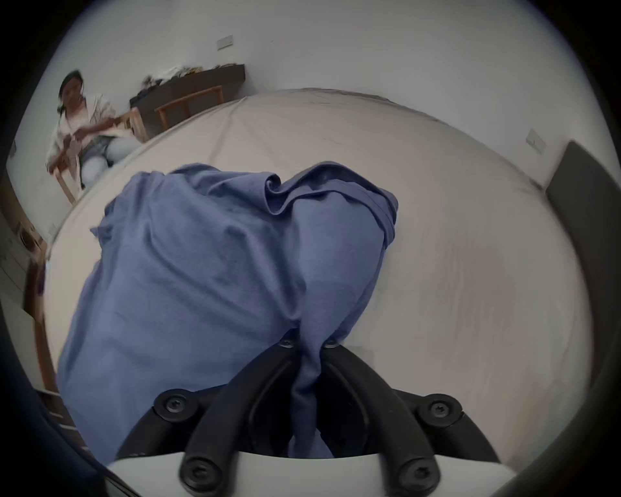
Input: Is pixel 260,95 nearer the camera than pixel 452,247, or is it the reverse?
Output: pixel 452,247
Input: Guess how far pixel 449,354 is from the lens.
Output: 11.1cm
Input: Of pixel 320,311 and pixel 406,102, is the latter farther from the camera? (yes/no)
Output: yes
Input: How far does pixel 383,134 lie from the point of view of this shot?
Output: 37.1cm
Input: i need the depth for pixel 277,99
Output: 66.8cm
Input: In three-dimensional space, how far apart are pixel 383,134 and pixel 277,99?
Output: 61.8cm
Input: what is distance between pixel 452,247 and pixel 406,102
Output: 106.8cm
